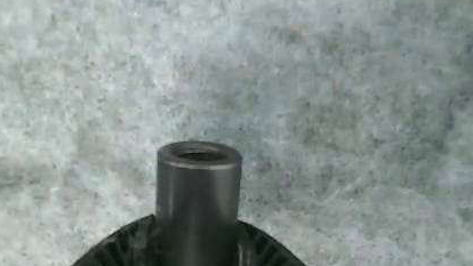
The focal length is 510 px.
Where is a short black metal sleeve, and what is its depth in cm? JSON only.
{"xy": [197, 192], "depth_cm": 10.9}
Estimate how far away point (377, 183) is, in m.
0.138
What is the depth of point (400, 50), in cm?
13.0
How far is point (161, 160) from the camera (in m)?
0.111
